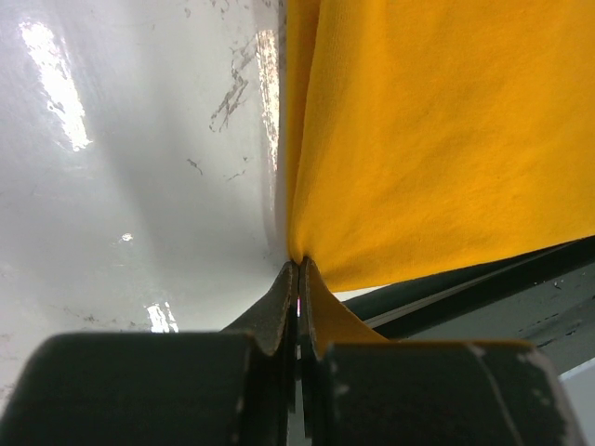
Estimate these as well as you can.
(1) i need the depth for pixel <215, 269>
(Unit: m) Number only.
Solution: 0.139
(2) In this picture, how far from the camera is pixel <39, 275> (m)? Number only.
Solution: 0.116
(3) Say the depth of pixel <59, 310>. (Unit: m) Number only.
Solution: 0.124
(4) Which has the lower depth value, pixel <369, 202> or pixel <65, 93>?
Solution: pixel <65, 93>
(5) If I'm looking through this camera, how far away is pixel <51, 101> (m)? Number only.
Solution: 0.097
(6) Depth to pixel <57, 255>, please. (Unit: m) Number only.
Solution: 0.115
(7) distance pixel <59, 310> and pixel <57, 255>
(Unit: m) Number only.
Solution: 0.022
